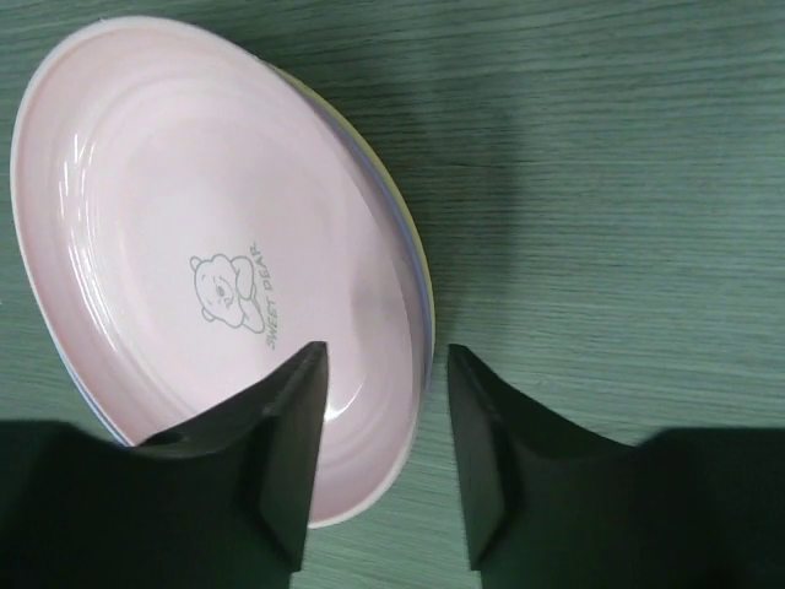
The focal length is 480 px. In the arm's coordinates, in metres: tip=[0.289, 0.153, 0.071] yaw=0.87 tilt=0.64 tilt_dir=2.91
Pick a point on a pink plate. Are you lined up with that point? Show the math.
Pink plate: pixel (202, 236)
Spot straight below the gripper: (409, 323)
Gap right in the picture ≈ -0.094 m
Gap up in the picture ≈ 0.023 m
Picture right, in the arm's axes = (cos(yaw), sin(yaw)) = (cos(0.87), sin(0.87)) = (0.645, 0.764)
Picture up, in the arm's axes = (-sin(yaw), cos(yaw)) = (-0.764, 0.645)
Move = gap right * picture right + gap up * picture up = -0.094 * (0.645, 0.764) + 0.023 * (-0.764, 0.645) = (-0.078, -0.057) m
Target = tip + move = (0.289, 0.153) + (-0.078, -0.057) = (0.211, 0.096) m
Distance to move = sqrt((-0.078)^2 + (-0.057)^2) = 0.097 m
Lined up (within 0.02 m)? 0.097 >= 0.02, so no
